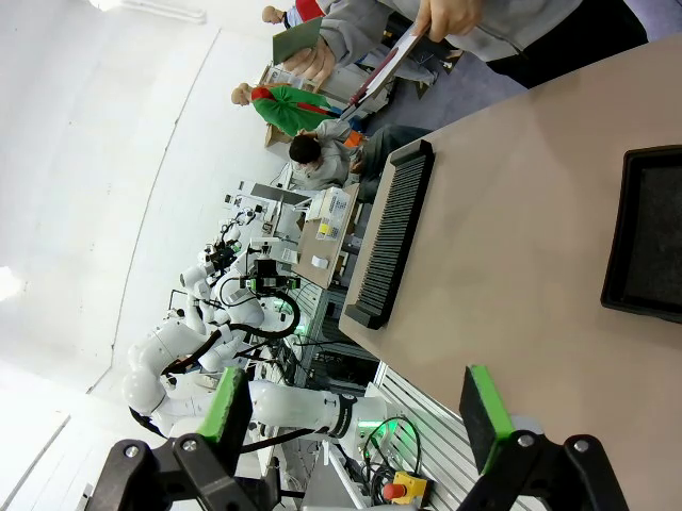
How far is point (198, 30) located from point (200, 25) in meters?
0.101

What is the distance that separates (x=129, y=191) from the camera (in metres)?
4.621

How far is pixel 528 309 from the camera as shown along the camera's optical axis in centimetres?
50.2

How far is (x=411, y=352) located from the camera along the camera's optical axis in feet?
2.515

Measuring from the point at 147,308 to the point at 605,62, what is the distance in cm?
553.9

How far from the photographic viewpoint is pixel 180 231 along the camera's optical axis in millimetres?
4958

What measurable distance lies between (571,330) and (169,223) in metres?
5.241

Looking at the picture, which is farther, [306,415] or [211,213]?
[211,213]

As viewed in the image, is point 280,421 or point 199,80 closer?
point 280,421

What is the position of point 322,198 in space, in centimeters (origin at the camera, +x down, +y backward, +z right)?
(-44.9, -257.1, -13.4)

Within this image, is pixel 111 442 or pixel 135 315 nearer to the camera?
pixel 111 442

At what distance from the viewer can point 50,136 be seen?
13.264 feet

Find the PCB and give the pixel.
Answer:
[296,40]

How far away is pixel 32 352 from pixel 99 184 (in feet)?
8.185

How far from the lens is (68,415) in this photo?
3.014 meters

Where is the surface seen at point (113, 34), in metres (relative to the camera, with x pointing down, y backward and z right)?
(-3.381, -4.193, -3.355)

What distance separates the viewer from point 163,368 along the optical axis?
92.3 cm

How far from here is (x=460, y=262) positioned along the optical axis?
69.5cm
